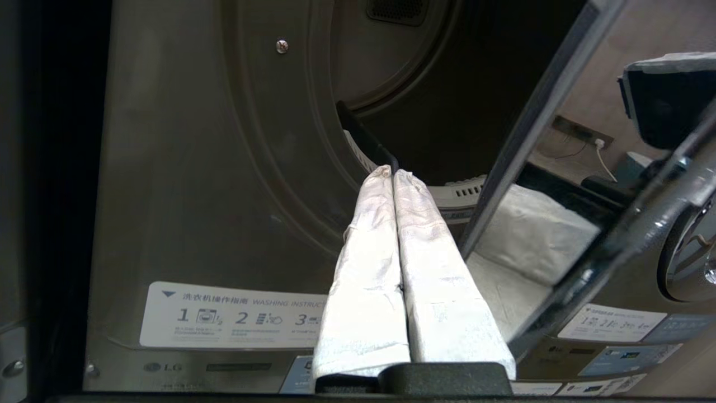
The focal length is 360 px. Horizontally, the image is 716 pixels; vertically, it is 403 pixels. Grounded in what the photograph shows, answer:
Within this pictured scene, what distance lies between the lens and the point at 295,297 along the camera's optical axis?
421 millimetres

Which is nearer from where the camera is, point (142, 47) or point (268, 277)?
point (142, 47)

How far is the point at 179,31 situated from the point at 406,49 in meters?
0.70

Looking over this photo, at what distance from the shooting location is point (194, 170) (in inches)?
12.07

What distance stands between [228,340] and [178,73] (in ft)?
0.97

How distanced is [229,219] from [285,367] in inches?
9.80

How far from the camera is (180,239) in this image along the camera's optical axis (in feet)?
1.09

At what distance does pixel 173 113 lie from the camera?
276 millimetres

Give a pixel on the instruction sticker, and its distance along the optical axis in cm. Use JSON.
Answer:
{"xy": [235, 316], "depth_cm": 40.5}

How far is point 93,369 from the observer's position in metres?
0.39

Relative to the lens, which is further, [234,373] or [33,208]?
[234,373]

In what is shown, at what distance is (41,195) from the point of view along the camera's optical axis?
13.01 inches

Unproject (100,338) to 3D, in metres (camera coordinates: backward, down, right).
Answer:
(-0.369, 0.134, -0.263)

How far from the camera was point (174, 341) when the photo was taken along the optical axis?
15.55 inches

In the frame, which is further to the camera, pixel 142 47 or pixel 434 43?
pixel 434 43

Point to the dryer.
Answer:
(424, 111)

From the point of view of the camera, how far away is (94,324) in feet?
1.18

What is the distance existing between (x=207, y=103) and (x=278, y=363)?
34.2 cm

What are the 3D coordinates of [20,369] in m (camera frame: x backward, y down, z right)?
(-0.396, 0.177, -0.367)
